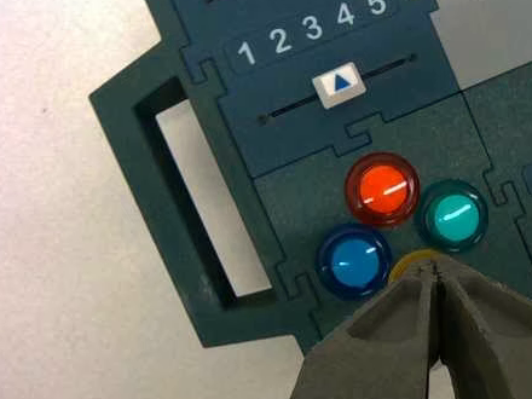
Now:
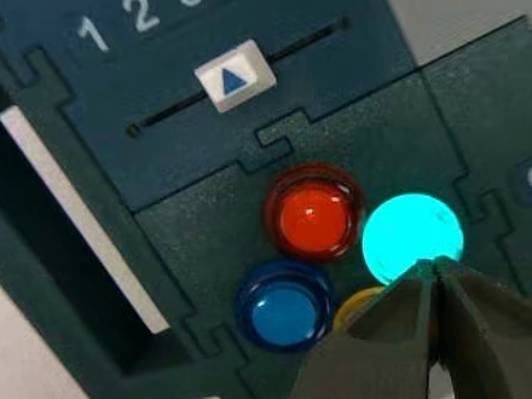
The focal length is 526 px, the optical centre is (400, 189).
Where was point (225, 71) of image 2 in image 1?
[337, 75]
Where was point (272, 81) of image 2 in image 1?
[364, 89]
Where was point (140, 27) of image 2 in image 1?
[278, 50]
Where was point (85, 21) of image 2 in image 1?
[243, 44]
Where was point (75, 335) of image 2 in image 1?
[193, 272]
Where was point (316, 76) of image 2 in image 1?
[391, 91]
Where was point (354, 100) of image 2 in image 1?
[416, 110]
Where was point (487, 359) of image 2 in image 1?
on the gripper
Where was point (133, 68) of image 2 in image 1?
[269, 77]
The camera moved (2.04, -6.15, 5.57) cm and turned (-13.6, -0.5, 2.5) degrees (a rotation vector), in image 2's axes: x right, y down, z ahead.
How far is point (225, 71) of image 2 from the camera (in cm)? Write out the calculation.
In image 1: (337, 75)
Lens distortion: small
With the camera's turn undone = (337, 75) rotated by (13.6, 0.5, -2.5) degrees = (328, -62)
Parallax in y = -62 - 71 = -133 px
Pixels from centre = -62 - 189 = -251 px
Depth = (focal length × move down - pixels from centre × move ahead) / parallax = (526 × (-6.15) - (-251) × 5.57) / (-133) = (-3234.9 - (-1398.07)) / (-133) = -1836.83 / (-133) = 13.8 cm
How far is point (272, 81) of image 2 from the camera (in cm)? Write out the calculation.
In image 1: (364, 89)
Lens distortion: small
With the camera's turn undone = (364, 89) rotated by (13.6, 0.5, -2.5) degrees = (358, -47)
Parallax in y = -47 - 81 = -128 px
Pixels from centre = -47 - 189 = -236 px
Depth = (focal length × move down - pixels from centre × move ahead) / parallax = (526 × (-6.15) - (-236) × 5.57) / (-128) = (-3234.9 - (-1314.52)) / (-128) = -1920.38 / (-128) = 15.0 cm
